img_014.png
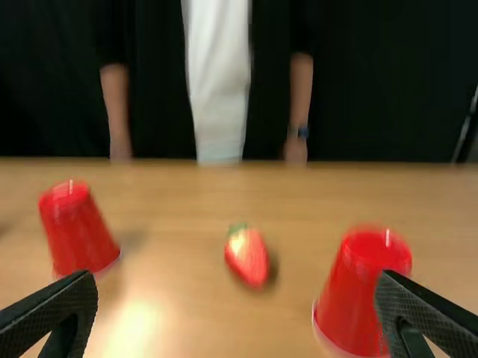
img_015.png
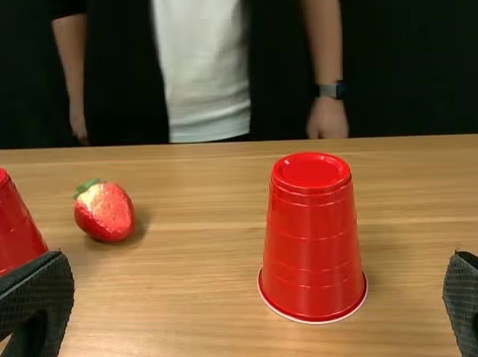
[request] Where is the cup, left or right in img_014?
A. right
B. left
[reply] B
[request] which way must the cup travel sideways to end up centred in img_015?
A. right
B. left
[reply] B
